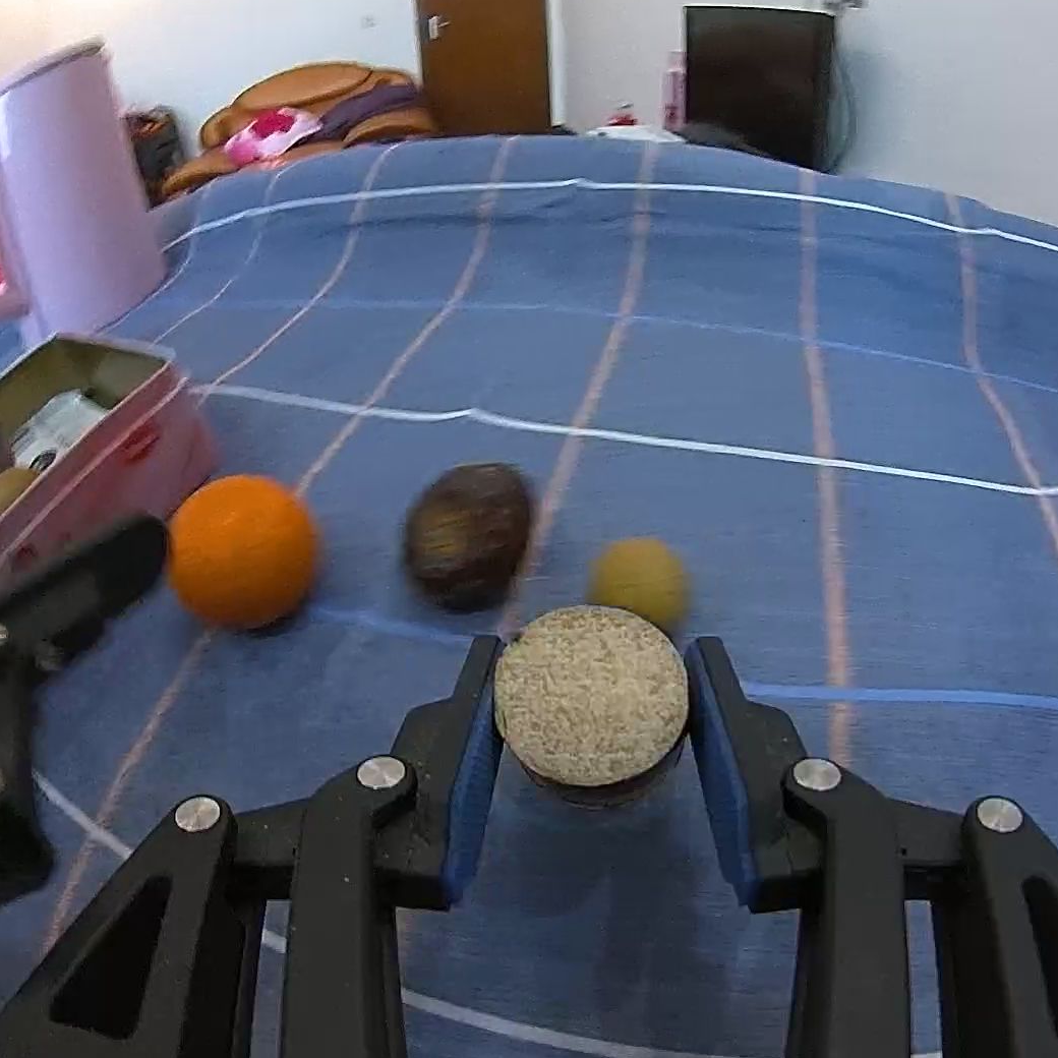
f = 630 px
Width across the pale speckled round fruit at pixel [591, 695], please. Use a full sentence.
The real-world width of the pale speckled round fruit at pixel [591, 695] is close to 0.03 m.
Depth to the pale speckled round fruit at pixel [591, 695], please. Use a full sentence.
Measured from the camera, the pale speckled round fruit at pixel [591, 695] is 0.10 m away.
